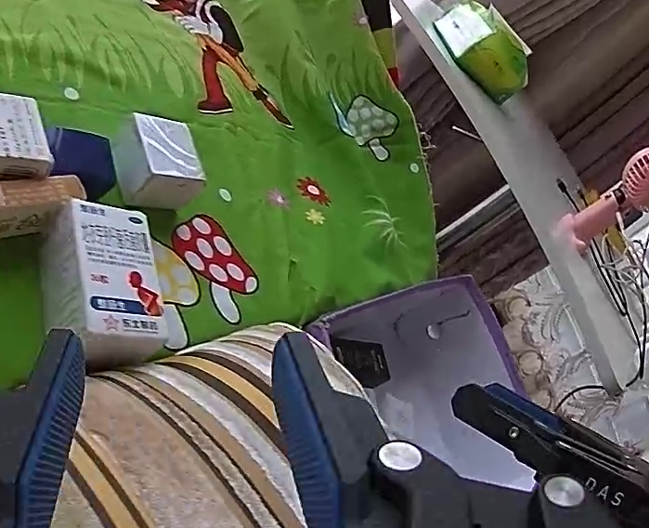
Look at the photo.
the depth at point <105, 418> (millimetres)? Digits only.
184
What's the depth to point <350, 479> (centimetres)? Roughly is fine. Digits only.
8
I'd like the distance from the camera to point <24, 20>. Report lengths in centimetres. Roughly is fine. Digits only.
32
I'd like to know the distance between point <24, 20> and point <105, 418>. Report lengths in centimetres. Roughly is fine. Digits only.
28
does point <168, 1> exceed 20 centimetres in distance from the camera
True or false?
True
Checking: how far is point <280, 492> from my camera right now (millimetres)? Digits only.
193
